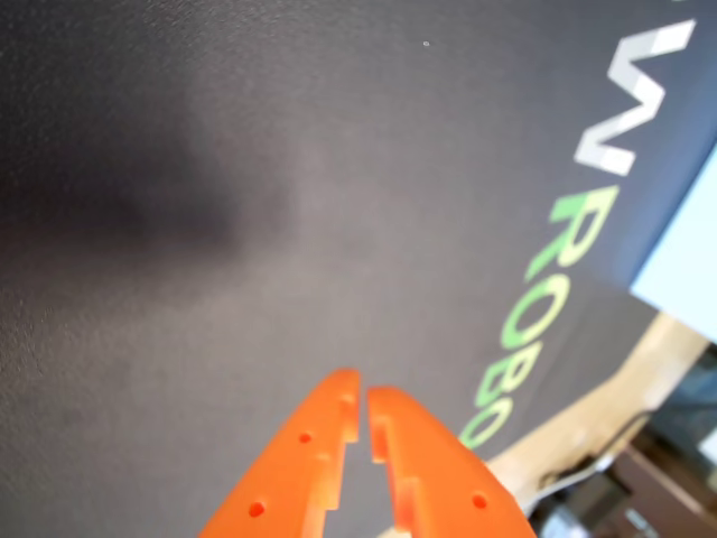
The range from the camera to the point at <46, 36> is 7 cm.
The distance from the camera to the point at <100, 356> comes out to 11 cm.
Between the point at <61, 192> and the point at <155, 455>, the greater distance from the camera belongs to the point at <155, 455>.
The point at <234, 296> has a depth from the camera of 13 cm.
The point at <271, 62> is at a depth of 10 cm.
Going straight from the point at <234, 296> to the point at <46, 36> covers 10 cm.
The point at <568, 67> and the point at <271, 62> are 17 cm apart.
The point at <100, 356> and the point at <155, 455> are 7 cm apart.
